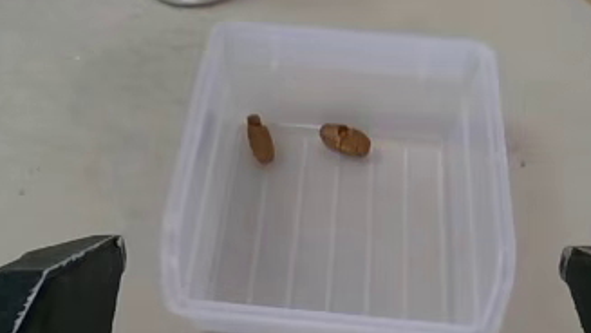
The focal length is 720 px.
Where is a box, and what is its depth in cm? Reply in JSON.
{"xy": [353, 185], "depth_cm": 27.1}
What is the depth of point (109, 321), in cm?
9.6
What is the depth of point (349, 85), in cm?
27.7
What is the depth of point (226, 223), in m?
0.260
